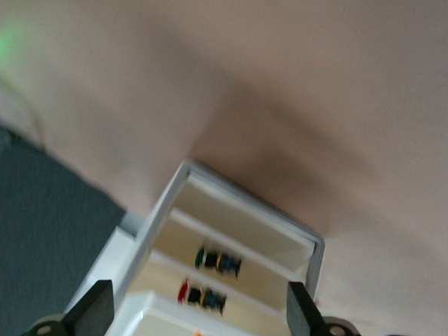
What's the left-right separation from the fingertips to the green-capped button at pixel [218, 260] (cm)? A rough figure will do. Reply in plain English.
I'd say 1 centimetre right.

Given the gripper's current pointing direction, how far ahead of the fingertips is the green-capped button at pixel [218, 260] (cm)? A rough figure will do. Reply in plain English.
34 centimetres forward.

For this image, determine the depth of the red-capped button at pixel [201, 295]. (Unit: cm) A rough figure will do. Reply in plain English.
The depth is 47 centimetres.

